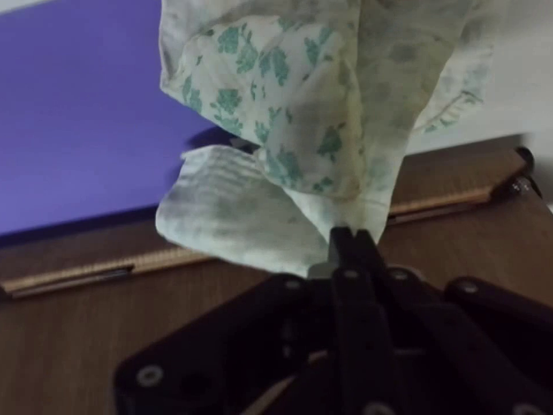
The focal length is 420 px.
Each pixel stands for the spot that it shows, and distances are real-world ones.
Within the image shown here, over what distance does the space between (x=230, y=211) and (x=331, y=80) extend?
10.6cm

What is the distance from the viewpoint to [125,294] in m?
0.274

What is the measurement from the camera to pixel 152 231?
290 millimetres

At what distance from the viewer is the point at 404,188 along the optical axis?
11.26 inches

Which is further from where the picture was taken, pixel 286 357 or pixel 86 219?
pixel 86 219

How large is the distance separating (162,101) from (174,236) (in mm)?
89

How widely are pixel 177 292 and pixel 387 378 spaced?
0.211 meters

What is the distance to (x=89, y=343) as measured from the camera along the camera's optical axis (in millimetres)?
254

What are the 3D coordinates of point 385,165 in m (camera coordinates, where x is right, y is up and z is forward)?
(0.045, 0.017, 0.175)

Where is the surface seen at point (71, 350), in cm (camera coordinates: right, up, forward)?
(-12.3, -8.5, 25.2)

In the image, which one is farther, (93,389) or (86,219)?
(86,219)

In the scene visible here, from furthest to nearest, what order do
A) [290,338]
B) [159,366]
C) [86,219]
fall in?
[86,219]
[290,338]
[159,366]

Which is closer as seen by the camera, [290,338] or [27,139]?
[290,338]

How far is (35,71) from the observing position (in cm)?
25.9

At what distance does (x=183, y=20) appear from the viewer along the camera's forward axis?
0.239 m

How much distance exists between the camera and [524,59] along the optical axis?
28.6 centimetres

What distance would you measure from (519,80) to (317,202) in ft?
0.700

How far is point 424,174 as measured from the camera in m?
0.293

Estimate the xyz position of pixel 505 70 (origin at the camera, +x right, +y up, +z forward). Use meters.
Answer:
(0.156, 0.093, 0.289)

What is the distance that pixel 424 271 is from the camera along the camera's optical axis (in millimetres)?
254

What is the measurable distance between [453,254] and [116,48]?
0.791 ft

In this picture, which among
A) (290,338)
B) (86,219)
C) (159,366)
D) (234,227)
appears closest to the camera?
(159,366)

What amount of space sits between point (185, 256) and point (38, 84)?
14.1cm
